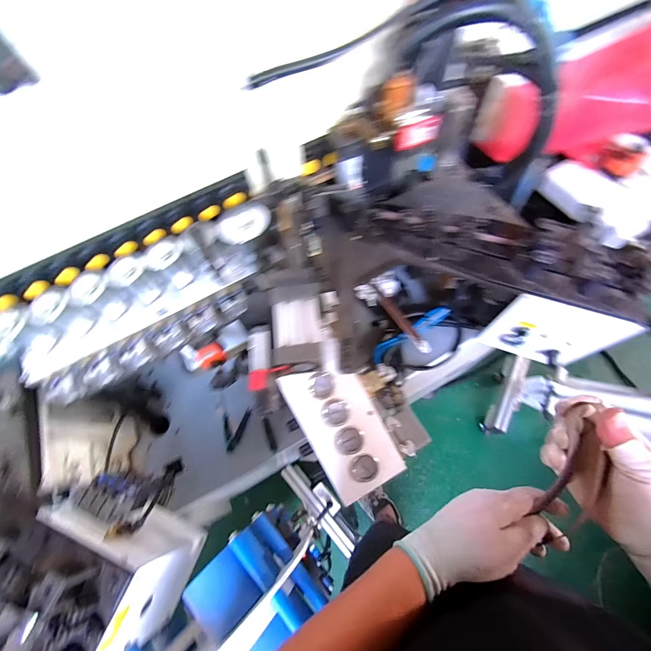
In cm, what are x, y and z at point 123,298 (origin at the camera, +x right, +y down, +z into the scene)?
(-39.9, -5.3, 61.3)

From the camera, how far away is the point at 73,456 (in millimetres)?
677

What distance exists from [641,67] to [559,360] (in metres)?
0.790

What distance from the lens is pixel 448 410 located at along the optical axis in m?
1.385

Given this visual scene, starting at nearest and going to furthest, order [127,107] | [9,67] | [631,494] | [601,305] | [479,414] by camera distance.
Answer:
[631,494] < [9,67] < [601,305] < [127,107] < [479,414]

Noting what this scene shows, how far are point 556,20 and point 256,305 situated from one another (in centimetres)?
121.8

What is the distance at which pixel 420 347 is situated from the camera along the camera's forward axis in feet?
2.651

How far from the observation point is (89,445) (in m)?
0.745

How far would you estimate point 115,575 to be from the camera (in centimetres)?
43.3

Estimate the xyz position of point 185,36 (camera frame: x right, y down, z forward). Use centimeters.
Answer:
(-44.0, -91.2, 98.0)

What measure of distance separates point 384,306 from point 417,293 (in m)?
0.122

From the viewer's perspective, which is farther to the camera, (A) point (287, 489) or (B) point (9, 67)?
(A) point (287, 489)

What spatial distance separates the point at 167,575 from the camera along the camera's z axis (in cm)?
53.8

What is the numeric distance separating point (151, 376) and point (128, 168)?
0.760 metres

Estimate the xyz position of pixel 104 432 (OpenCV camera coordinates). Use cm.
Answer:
(-57.0, 27.4, 79.9)

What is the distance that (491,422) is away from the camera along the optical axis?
1231 mm

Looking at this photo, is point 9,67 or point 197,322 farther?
point 197,322

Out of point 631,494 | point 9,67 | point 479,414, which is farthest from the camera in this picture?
point 479,414

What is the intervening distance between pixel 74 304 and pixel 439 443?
1345 millimetres

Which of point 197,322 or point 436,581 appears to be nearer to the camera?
point 436,581

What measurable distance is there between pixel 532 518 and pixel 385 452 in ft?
1.147

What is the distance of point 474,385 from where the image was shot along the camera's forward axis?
143.1 cm

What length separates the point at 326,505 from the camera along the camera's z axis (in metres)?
1.091
